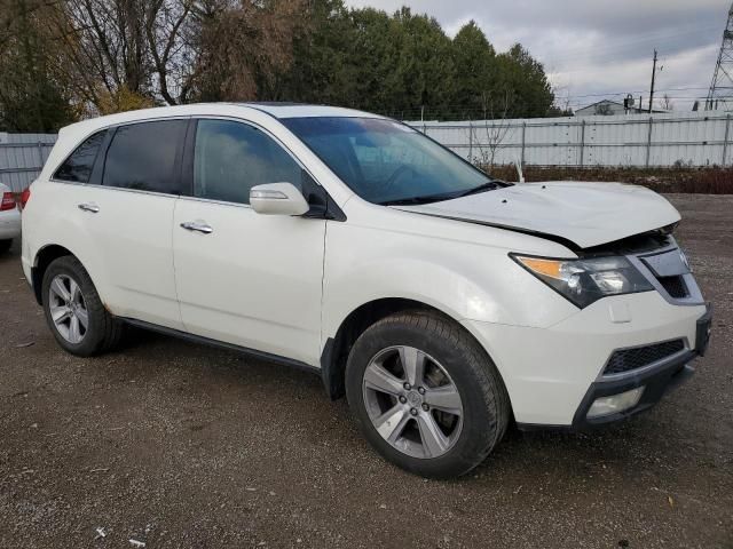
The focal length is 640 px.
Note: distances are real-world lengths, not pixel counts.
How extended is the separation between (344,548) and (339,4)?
50620 millimetres

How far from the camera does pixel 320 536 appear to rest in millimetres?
2596

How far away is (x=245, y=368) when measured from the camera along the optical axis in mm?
4430

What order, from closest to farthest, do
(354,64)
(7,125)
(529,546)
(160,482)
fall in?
(529,546), (160,482), (7,125), (354,64)

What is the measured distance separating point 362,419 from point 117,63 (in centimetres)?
2370

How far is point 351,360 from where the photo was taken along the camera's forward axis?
3.08 m

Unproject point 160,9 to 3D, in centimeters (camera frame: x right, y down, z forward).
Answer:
(-751, -969, 2327)

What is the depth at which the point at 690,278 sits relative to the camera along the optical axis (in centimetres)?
302

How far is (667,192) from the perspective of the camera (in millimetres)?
18484

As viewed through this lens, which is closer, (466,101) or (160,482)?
(160,482)

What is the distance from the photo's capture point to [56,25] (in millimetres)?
22234

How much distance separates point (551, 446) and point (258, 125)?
232cm

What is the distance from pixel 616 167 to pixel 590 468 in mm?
26234

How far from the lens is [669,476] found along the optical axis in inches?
117

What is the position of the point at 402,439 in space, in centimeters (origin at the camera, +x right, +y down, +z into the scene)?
(17, 79, 305)

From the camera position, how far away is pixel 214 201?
3594mm

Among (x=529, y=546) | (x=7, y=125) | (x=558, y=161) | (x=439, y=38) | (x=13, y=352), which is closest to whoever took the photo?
(x=529, y=546)

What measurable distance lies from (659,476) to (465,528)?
1.03m

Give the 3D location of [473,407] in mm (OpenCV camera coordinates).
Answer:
(458, 570, 2721)

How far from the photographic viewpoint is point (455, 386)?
2771 mm

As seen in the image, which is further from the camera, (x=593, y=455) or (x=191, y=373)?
(x=191, y=373)

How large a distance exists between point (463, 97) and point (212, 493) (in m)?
53.9

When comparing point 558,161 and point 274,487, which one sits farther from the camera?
point 558,161
